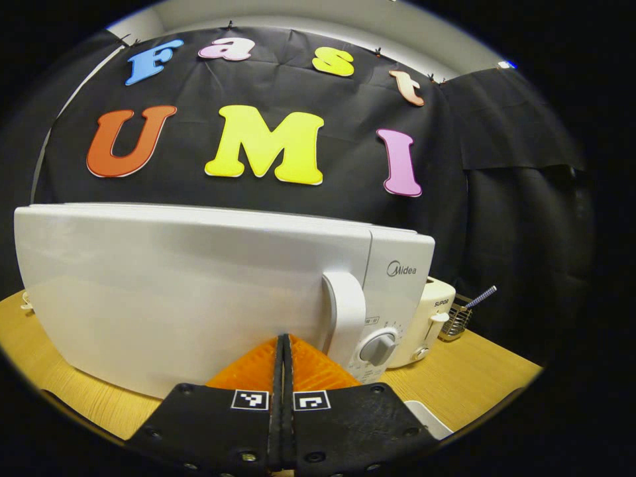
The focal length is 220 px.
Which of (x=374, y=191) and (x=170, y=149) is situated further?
(x=374, y=191)

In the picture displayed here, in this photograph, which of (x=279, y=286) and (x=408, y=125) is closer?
(x=279, y=286)

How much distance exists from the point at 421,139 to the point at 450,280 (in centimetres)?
66.5

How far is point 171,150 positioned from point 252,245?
572mm

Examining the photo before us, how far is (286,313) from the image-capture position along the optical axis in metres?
0.13

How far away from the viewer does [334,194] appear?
606mm

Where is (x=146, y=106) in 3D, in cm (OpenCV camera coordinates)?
(-52.3, -49.6, 37.6)

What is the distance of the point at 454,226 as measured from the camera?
75.1 centimetres

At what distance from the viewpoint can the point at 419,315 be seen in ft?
0.79

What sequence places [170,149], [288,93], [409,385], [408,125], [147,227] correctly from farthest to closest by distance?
[408,125] → [288,93] → [170,149] → [409,385] → [147,227]

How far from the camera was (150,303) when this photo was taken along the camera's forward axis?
9.9 centimetres

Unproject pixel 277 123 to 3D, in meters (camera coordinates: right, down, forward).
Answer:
(-0.112, -0.403, 0.555)

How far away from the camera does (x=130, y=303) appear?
9.4 centimetres

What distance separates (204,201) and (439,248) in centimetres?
82.9

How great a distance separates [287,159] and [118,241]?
21.62 inches

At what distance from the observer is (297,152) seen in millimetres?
576

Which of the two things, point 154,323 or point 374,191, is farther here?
point 374,191

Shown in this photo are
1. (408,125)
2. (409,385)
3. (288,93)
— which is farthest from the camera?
(408,125)

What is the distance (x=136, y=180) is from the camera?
405 mm

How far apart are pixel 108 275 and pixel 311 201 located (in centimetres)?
53.8

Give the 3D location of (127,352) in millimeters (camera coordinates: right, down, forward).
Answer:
(-150, 108, 94)

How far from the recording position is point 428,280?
313mm

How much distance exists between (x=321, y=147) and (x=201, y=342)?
63.6 centimetres
